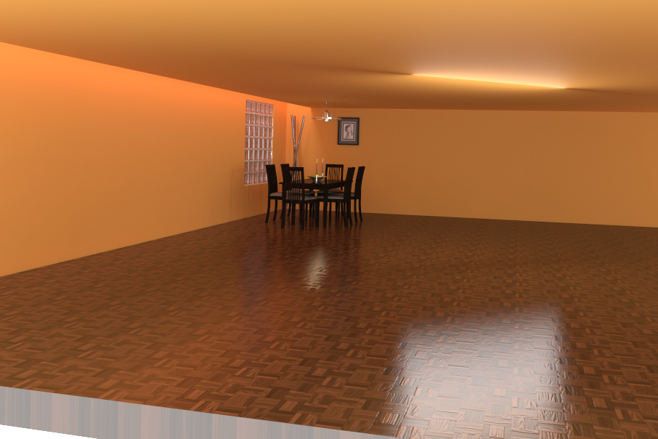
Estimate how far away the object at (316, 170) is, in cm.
880.9
